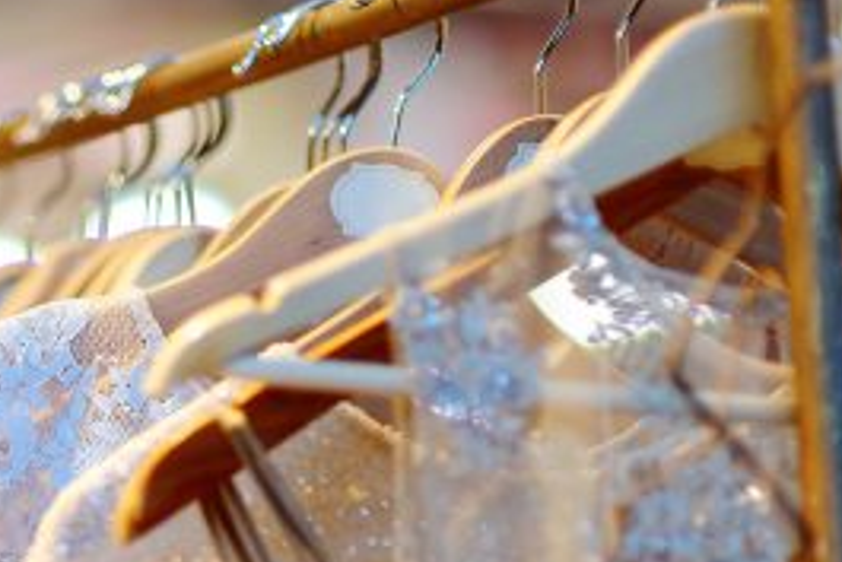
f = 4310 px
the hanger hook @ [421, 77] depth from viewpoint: 2.11 m.
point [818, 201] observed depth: 1.81 m.
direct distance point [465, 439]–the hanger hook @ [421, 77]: 0.35 m.
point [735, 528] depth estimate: 1.82 m.
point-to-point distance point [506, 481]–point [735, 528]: 0.10 m.
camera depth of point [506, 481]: 1.82 m.
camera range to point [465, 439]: 1.82 m.
